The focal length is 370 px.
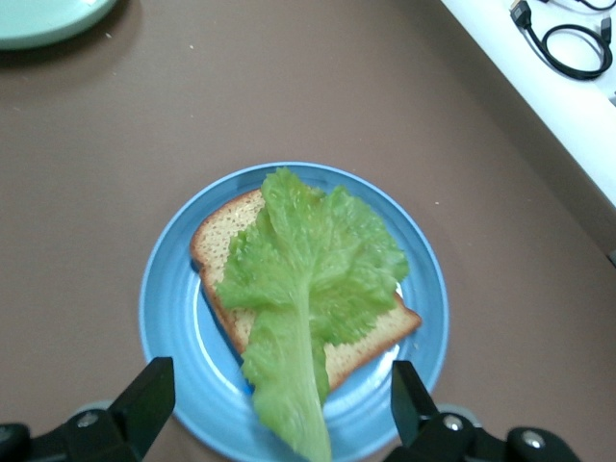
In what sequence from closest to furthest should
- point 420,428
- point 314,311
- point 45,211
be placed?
point 420,428, point 314,311, point 45,211

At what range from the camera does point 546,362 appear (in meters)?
0.273

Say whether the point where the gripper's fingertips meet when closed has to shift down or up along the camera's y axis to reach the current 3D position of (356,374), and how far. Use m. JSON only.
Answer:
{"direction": "down", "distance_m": 0.032}

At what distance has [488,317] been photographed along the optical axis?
281 millimetres

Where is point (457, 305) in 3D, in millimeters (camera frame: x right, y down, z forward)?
(111, 55, 280)

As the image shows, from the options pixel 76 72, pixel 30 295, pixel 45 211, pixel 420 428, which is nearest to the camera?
pixel 420 428

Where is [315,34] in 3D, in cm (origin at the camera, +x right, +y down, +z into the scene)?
(0.5, -20.0, 37.3)

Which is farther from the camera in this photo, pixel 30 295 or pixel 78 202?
pixel 78 202

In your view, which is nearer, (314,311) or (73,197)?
(314,311)

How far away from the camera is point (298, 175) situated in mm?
278

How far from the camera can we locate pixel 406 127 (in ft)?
1.125

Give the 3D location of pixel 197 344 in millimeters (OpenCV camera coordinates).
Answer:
(-70, 69, 230)

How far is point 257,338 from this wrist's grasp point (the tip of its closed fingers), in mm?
43

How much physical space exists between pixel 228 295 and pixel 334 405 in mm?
95

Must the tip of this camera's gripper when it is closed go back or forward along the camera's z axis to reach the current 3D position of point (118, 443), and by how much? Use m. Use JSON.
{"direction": "back", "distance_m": 0.071}

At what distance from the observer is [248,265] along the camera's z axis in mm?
226

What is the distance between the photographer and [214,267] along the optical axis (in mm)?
237

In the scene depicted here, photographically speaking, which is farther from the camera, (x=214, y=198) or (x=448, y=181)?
(x=448, y=181)

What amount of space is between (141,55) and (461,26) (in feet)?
1.122

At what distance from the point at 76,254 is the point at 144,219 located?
0.161ft

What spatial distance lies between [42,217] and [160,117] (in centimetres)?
11.5

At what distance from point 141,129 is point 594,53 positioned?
1.676 feet

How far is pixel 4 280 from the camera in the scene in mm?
236

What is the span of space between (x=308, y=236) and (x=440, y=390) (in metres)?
0.141

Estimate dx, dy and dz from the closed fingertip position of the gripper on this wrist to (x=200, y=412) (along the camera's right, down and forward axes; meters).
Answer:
(-0.051, 0.041, 0.044)

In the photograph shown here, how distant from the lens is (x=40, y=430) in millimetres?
209

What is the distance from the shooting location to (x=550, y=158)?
35.7cm
